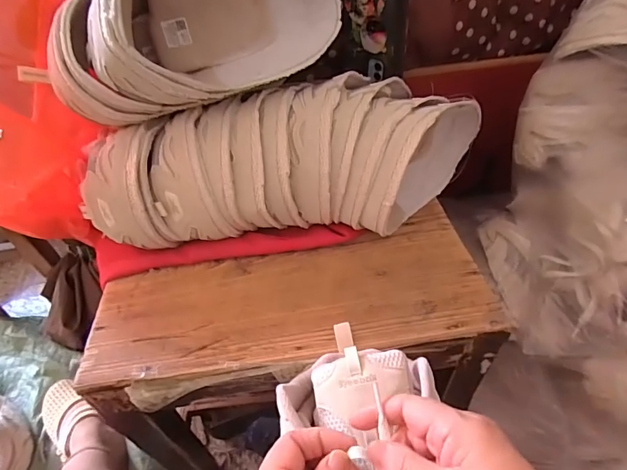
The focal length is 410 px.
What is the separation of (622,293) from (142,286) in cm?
51.7

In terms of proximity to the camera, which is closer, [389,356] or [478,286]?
[389,356]

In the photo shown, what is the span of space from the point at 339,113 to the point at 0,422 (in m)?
0.810

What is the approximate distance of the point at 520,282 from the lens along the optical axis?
561 mm

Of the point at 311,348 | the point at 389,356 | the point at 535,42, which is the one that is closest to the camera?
the point at 389,356

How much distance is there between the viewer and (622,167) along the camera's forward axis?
46.3cm

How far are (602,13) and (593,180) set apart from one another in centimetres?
17.4

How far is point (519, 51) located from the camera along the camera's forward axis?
663mm

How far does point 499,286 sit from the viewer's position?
574 mm

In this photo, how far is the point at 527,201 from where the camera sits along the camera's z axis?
1.847 feet

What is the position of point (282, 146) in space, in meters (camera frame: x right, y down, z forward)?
(-0.032, -0.090, 0.422)

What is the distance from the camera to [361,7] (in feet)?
1.670

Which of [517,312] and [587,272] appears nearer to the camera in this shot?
[587,272]

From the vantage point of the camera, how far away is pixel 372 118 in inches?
16.82

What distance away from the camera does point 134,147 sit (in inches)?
17.05

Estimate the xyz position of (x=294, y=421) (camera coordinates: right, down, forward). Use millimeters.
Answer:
(-15, 148, 328)

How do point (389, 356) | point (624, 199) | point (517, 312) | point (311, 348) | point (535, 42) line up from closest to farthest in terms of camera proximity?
point (389, 356) → point (311, 348) → point (624, 199) → point (517, 312) → point (535, 42)

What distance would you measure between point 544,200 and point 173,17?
488 millimetres

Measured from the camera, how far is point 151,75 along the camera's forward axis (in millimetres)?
365

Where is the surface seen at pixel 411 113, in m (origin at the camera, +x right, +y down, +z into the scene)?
(0.101, -0.127, 0.435)

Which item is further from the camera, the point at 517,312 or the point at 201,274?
the point at 517,312

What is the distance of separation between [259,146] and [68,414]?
69.2cm

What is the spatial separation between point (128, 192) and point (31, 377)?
2.286 ft
